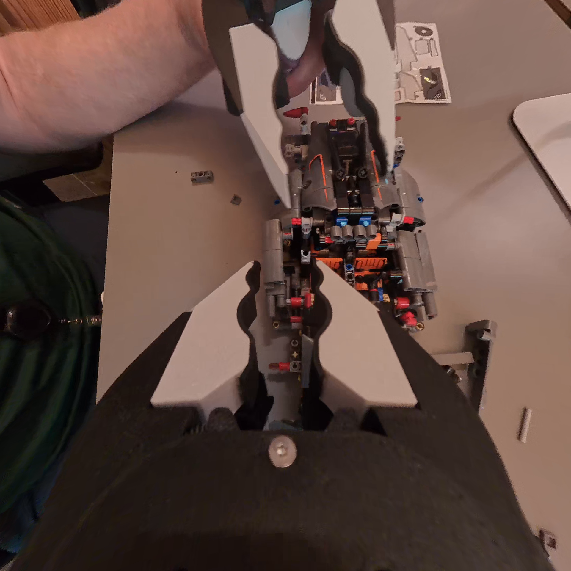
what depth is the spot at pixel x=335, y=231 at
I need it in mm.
165 millimeters or so.
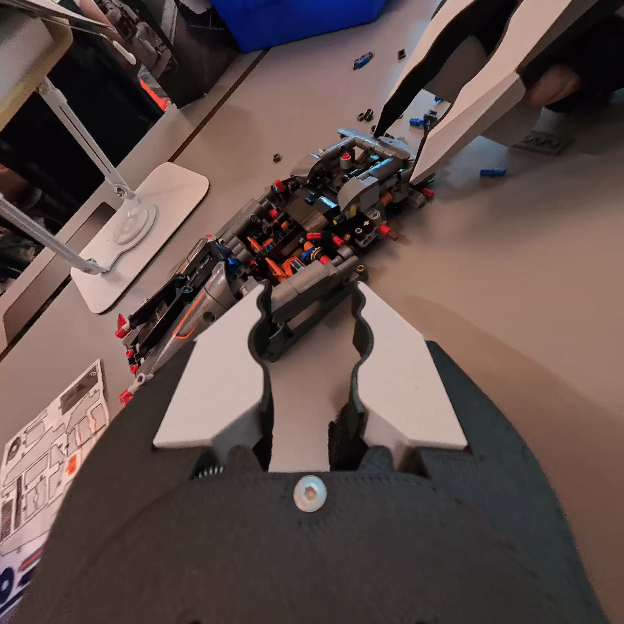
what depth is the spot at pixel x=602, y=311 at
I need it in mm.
139 millimeters or so.
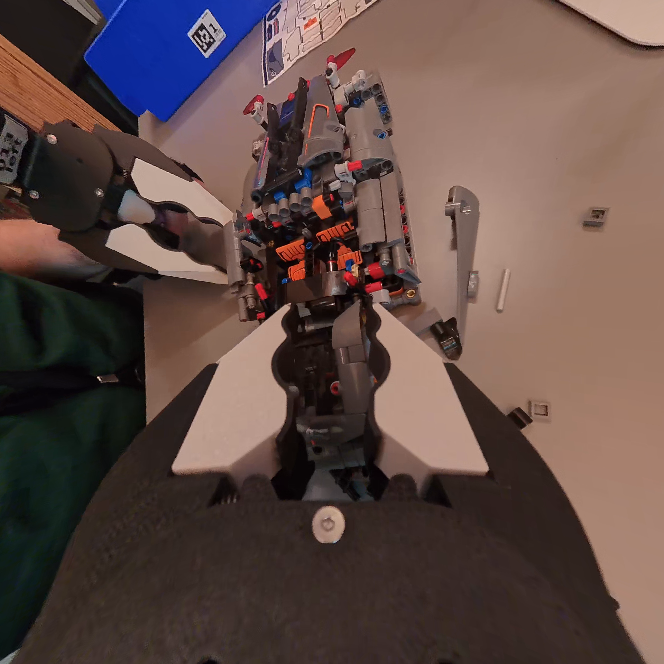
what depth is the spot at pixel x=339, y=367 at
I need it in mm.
138 millimeters or so.
